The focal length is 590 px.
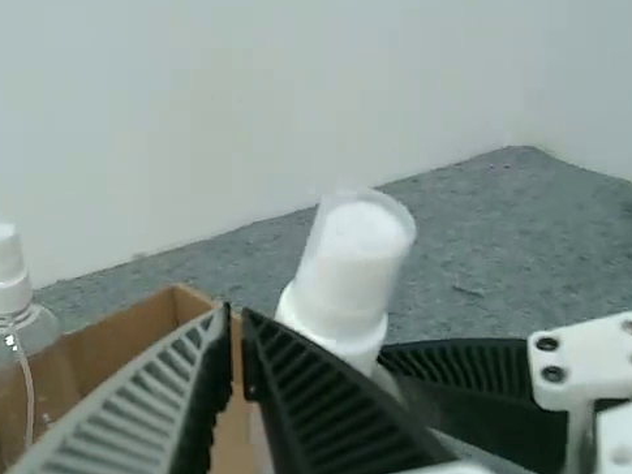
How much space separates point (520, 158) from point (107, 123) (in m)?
0.536

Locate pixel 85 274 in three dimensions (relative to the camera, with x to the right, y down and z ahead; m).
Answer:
(-0.202, 0.033, 0.509)

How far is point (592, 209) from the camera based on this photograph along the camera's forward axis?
2.067ft

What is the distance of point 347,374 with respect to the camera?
9.9cm

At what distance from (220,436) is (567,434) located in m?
0.239

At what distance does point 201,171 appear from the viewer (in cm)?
54.6

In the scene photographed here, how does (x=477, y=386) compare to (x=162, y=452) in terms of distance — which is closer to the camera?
(x=162, y=452)

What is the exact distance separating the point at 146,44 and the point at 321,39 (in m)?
0.179

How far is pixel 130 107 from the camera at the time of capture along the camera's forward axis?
0.483 m

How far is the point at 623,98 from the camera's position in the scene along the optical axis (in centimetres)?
68.6

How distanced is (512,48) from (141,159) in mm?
506

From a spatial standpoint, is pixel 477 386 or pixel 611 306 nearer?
pixel 477 386

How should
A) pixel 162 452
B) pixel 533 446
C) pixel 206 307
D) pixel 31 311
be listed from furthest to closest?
1. pixel 206 307
2. pixel 31 311
3. pixel 533 446
4. pixel 162 452

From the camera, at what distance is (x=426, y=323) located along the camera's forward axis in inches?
17.34

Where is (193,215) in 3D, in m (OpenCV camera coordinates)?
(-0.118, -0.021, 0.558)

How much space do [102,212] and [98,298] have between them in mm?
76

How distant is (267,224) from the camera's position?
1.964 ft

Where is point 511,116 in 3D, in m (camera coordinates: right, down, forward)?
(0.266, -0.165, 0.809)

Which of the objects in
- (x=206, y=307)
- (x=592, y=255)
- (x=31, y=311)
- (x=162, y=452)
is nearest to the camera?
(x=162, y=452)

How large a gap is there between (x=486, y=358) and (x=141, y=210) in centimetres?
42.2

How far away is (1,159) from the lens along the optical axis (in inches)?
17.20

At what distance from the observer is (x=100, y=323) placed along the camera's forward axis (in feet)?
1.161

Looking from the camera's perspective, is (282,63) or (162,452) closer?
(162,452)
